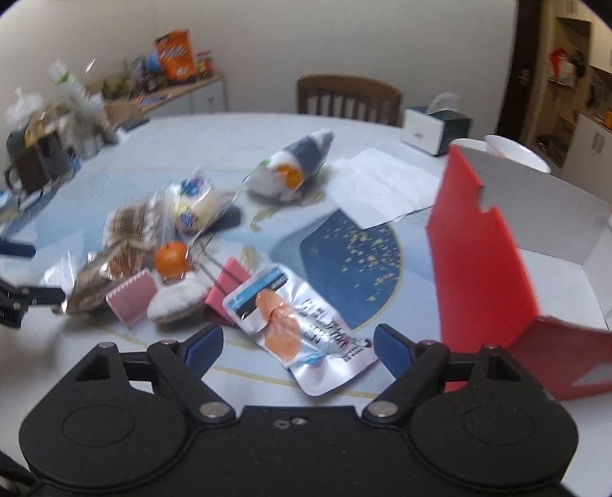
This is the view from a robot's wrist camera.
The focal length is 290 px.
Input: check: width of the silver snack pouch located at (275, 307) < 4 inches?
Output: yes
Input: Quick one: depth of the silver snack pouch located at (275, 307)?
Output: about 8.3 inches
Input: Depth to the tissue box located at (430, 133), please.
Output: about 17.7 inches
